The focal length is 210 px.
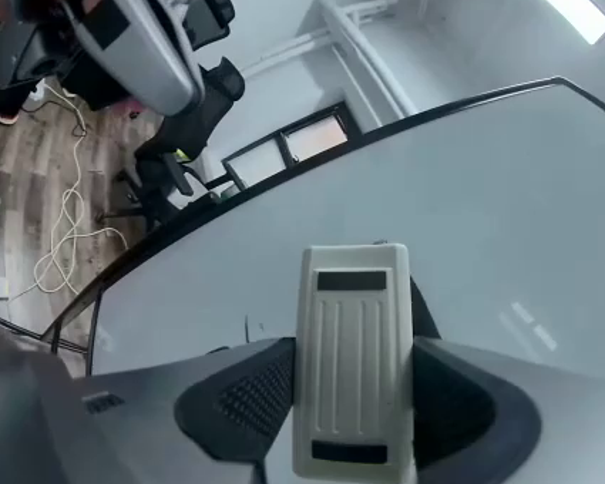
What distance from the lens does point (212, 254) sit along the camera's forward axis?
0.786 feet

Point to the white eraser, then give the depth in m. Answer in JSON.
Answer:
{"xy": [350, 345], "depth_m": 0.086}

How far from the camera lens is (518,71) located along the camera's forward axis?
3.132 feet

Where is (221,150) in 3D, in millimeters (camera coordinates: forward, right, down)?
(2368, -954, -1029)

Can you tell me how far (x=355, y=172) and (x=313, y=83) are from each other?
2.52 meters

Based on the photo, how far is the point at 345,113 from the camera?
7.109 ft

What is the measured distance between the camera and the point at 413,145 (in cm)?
18.6

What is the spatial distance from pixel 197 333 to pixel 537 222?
0.30 m

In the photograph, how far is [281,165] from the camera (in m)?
2.34

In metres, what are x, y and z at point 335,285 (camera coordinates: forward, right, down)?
(0.096, 0.014, 0.020)

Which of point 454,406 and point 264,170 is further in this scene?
point 264,170

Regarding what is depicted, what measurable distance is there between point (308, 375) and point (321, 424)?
2.3 cm

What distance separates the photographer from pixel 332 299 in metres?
0.10

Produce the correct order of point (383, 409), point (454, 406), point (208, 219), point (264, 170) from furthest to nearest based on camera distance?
point (264, 170) → point (208, 219) → point (383, 409) → point (454, 406)

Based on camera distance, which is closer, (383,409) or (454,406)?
(454,406)

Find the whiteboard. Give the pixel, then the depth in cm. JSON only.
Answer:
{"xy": [545, 229], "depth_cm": 9.4}

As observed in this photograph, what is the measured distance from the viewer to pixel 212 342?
182 mm

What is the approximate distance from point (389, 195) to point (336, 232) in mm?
56

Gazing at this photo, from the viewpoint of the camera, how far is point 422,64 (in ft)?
5.24
